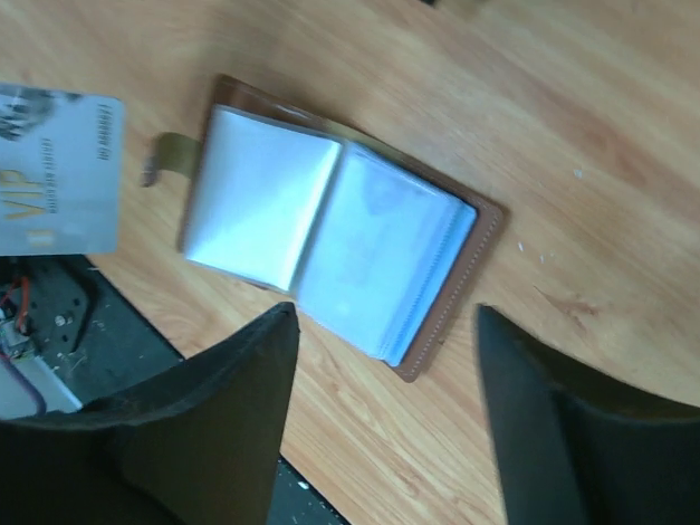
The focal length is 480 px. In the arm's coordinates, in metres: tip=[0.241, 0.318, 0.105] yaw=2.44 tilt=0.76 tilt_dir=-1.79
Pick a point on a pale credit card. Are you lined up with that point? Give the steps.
Pale credit card: at (40, 135)
Going straight down, the gripper lands at: (451, 259)
Error right in the picture ≈ -0.101 m
Error up in the picture ≈ 0.056 m
Picture right, in the arm's axes = (cos(yaw), sin(yaw)) = (cos(2.44), sin(2.44)) = (-0.764, 0.645)
Picture up, in the arm's axes = (-sin(yaw), cos(yaw)) = (-0.645, -0.764)
Move = error right * picture right + error up * picture up = -0.101 * (-0.764, 0.645) + 0.056 * (-0.645, -0.764) = (0.041, -0.108) m
Goal = tip + move = (0.241, 0.318) + (0.041, -0.108) = (0.282, 0.210) m
Distance to move = sqrt(0.041^2 + (-0.108)^2) = 0.116 m
Lined up (within 0.02 m)? 0.116 >= 0.02, so no
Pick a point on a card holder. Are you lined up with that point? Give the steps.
Card holder: at (235, 94)
Going straight down, the gripper lands at: (451, 259)
Error right in the picture ≈ -0.104 m
Error up in the picture ≈ 0.077 m
Picture right, in the arm's axes = (cos(yaw), sin(yaw)) = (cos(2.44), sin(2.44)) = (-0.764, 0.645)
Picture up, in the arm's axes = (-sin(yaw), cos(yaw)) = (-0.645, -0.764)
Move = error right * picture right + error up * picture up = -0.104 * (-0.764, 0.645) + 0.077 * (-0.645, -0.764) = (0.030, -0.126) m
Goal = tip + move = (0.241, 0.318) + (0.030, -0.126) = (0.271, 0.192) m
Distance to move = sqrt(0.030^2 + (-0.126)^2) = 0.130 m
Lined up (within 0.02 m)? 0.130 >= 0.02, so no
